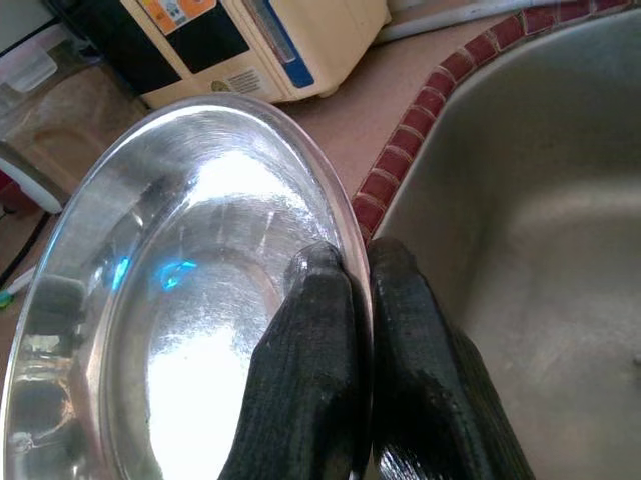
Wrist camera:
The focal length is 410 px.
Q1. The point at [549, 396] or the point at [97, 181]: which one is nearer the camera?
A1. the point at [97, 181]

Q2. Now determine: the point at [214, 40] or the point at [164, 81], which is farther from the camera?
A2. the point at [164, 81]

Q3. The point at [325, 51] or the point at [195, 126], which one's closer?
A3. the point at [195, 126]

